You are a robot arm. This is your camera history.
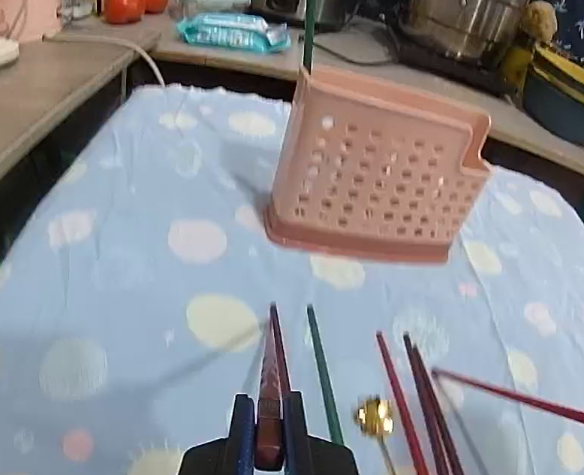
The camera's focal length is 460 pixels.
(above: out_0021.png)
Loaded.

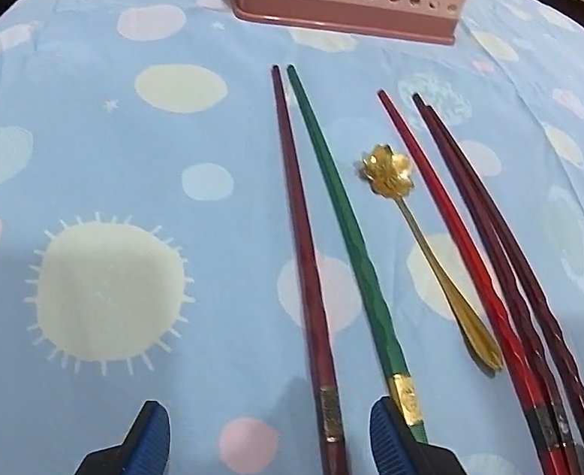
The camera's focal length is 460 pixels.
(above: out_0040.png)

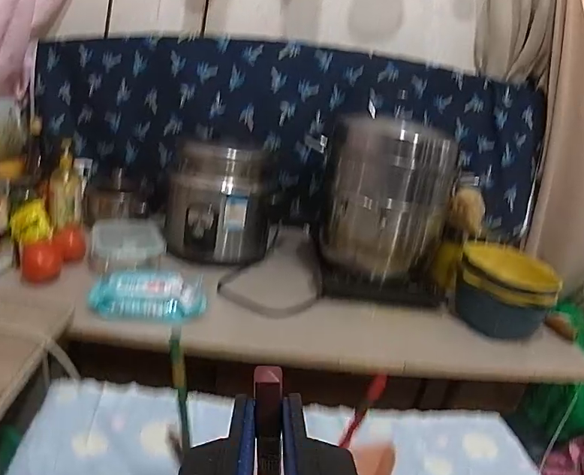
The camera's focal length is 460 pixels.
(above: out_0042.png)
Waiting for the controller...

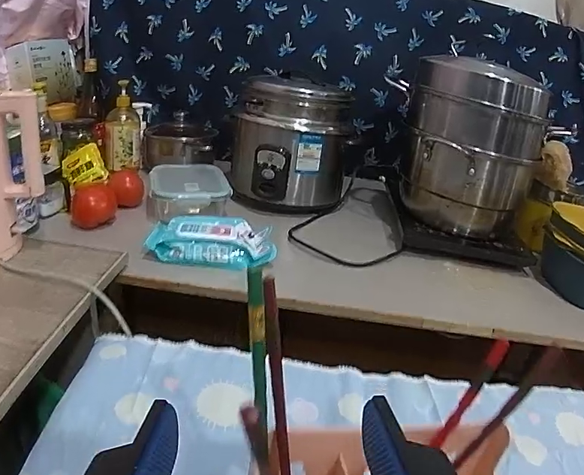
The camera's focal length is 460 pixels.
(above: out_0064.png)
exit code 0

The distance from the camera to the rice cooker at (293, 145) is 0.877 metres.
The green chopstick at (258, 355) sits 0.244 metres from the camera.
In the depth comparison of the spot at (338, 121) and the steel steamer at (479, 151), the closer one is the steel steamer at (479, 151).
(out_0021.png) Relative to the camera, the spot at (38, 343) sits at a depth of 0.276 metres.
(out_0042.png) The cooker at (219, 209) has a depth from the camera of 0.960 metres.
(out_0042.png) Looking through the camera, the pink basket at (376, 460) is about 0.378 metres away.
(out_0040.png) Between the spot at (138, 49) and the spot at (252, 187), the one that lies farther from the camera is the spot at (138, 49).
